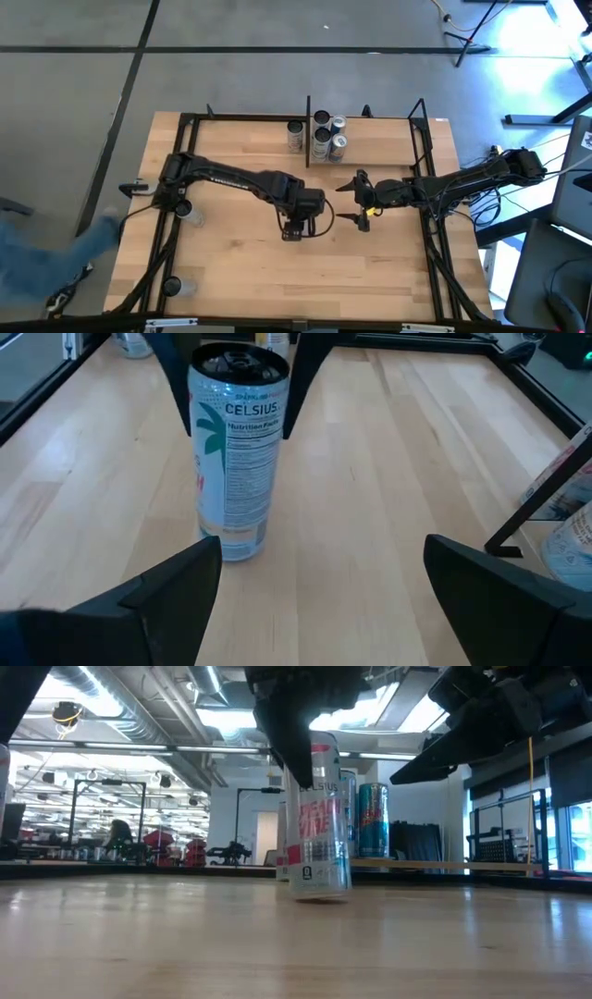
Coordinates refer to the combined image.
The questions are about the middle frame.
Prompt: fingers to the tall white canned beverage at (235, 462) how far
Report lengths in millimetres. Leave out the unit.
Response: 100

